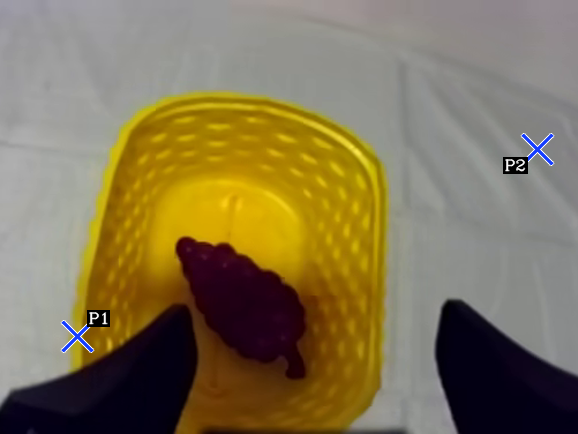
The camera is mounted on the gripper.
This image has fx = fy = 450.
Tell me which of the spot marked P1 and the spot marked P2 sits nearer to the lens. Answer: the spot marked P1
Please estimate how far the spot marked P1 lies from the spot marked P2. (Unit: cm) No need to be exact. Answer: 50 centimetres
